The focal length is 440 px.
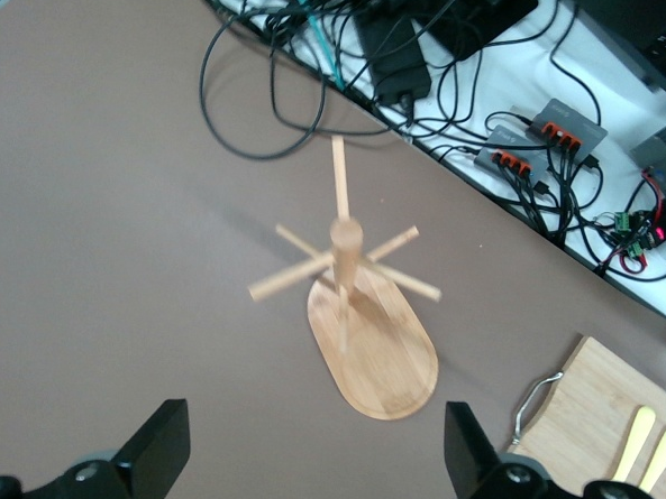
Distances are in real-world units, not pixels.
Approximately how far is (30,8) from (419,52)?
2.044ft

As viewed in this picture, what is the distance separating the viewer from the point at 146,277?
2.008ft

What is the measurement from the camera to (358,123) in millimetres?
664

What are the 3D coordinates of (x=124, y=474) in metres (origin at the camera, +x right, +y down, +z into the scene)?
(-0.054, 0.058, 0.111)

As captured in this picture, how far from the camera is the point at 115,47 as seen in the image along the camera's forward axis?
0.698 meters

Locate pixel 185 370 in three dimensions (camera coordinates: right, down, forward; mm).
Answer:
(-197, 163, 582)

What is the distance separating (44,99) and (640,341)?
942 millimetres

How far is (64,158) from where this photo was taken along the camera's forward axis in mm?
655

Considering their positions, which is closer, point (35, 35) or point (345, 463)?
point (345, 463)

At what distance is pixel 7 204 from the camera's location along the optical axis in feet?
2.097

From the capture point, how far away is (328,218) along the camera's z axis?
63.0 centimetres

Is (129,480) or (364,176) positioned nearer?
(129,480)

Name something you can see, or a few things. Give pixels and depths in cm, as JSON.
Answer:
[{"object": "stand", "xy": [368, 340], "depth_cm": 57.8}]

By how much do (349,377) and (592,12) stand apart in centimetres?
68.4

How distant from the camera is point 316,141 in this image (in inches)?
25.89

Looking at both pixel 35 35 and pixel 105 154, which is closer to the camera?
pixel 105 154

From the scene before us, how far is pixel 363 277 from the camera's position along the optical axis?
597 mm

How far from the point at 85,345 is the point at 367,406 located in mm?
388
